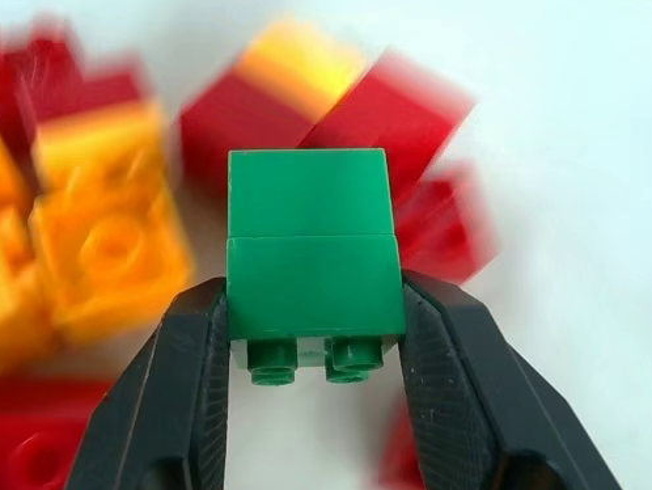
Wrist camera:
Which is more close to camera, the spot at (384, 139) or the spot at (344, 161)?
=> The spot at (344, 161)
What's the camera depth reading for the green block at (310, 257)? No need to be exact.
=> 93 millimeters
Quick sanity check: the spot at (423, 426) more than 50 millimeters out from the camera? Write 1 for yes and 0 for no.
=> 1
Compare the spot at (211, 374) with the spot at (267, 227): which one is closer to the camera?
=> The spot at (211, 374)
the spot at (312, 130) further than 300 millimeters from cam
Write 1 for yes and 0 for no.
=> 0
